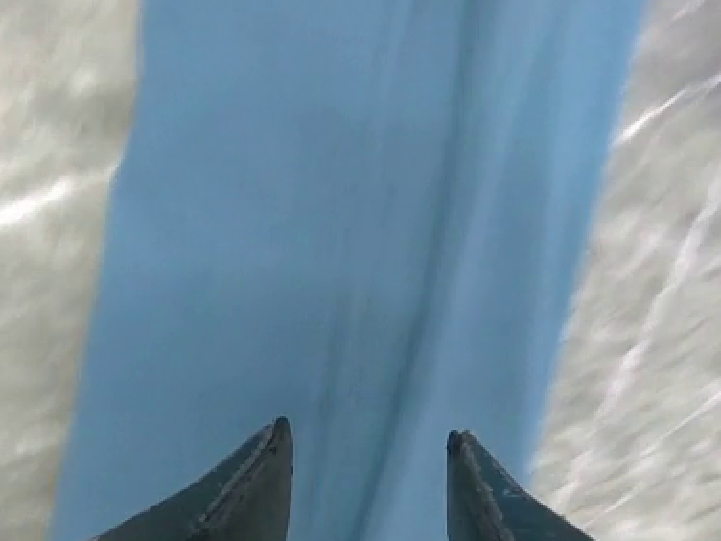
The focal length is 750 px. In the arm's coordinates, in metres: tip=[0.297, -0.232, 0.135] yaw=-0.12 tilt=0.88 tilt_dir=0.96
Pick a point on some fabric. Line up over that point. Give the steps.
Fabric: at (386, 71)
Where the gripper would land: (205, 363)
Offset right in the picture ≈ 0.067 m
Offset up in the picture ≈ 0.103 m
Picture right, in the arm's axes = (cos(yaw), sin(yaw)) = (cos(-0.12), sin(-0.12)) = (0.993, -0.120)
Picture up, in the arm's axes = (-sin(yaw), cos(yaw)) = (0.120, 0.993)
Move = offset right × picture right + offset up × picture up = 0.067 × (0.993, -0.120) + 0.103 × (0.120, 0.993) = (0.079, 0.094) m
Target = tip + move = (0.297, -0.232) + (0.079, 0.094) = (0.376, -0.138) m
Length of the move = √(0.079² + 0.094²) = 0.123 m
Lined up already (within 0.02 m)? 0.123 ≥ 0.02, so no
